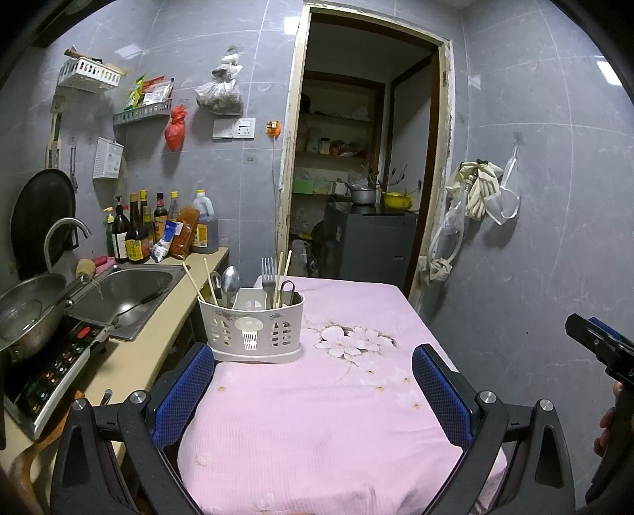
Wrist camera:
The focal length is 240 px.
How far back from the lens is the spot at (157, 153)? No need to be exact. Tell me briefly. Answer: It's 31in away.
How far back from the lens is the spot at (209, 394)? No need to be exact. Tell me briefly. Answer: It's 14in away.
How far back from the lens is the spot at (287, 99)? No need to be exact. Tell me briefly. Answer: It's 31in away.
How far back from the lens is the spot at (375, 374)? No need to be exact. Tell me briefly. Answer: It's 17in away.
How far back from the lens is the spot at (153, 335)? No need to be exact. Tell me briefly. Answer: It's 17in away.
